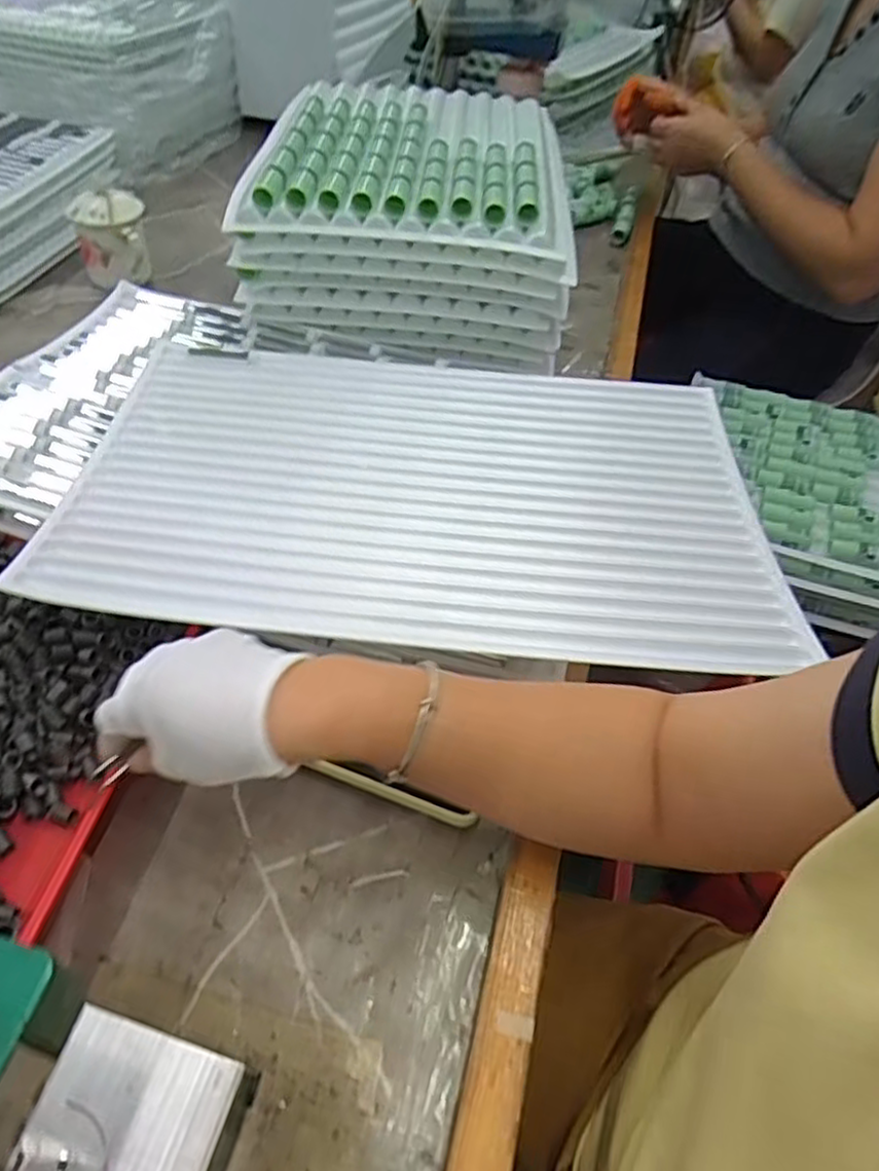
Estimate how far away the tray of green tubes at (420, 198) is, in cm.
74.3
